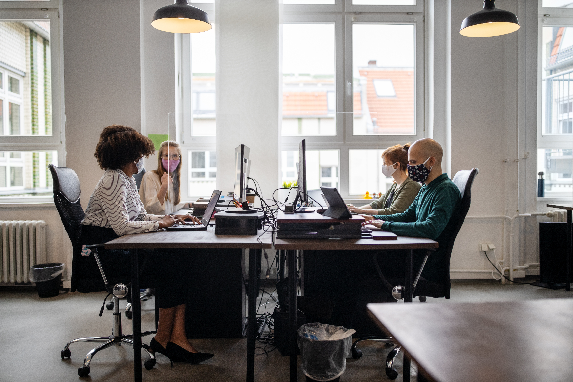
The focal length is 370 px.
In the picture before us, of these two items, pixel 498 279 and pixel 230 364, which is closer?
pixel 230 364

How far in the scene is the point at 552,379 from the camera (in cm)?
56

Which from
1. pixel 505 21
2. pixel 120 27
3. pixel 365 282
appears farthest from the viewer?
pixel 120 27

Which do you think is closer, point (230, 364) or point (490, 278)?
point (230, 364)

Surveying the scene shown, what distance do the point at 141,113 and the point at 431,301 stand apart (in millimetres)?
3219

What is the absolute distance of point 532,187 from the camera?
377 centimetres

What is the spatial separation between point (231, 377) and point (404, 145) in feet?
8.14

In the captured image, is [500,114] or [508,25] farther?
[500,114]

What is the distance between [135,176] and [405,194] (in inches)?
92.1

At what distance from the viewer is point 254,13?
12.0ft

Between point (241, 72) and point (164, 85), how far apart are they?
0.81 meters

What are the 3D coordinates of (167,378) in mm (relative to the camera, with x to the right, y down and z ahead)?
(-634, 1002, 1979)

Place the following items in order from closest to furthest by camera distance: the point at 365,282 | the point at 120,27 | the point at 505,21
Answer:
the point at 365,282 → the point at 505,21 → the point at 120,27

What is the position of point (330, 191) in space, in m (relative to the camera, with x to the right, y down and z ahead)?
(0.23, 0.00, 1.91)

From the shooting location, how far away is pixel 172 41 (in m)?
3.74

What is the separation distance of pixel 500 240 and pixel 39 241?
4538 millimetres

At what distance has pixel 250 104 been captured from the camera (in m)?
3.69

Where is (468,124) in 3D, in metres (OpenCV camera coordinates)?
(1.82, -0.67, 3.71)

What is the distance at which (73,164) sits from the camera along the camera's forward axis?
359 cm

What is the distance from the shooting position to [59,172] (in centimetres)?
202

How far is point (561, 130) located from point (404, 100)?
1682 mm

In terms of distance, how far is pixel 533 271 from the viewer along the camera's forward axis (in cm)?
382

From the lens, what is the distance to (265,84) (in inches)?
145
